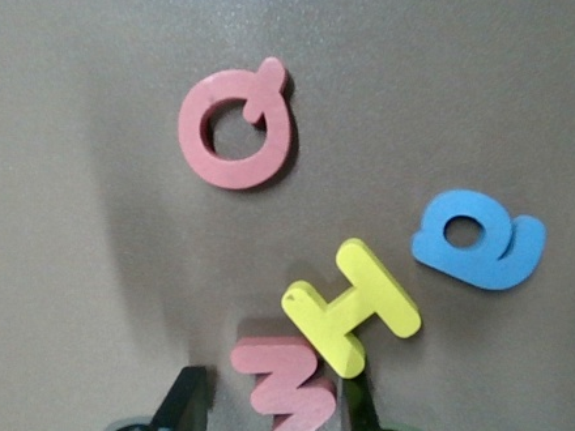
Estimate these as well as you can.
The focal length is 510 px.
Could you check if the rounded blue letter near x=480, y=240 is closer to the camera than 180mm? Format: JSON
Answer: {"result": true}
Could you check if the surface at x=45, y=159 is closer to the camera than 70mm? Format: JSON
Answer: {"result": false}
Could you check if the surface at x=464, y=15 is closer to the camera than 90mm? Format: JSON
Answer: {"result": false}
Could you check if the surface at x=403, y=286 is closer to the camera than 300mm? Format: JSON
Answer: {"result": true}
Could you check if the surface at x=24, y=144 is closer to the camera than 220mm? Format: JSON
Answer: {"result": true}
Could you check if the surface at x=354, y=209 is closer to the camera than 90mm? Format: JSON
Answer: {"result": false}
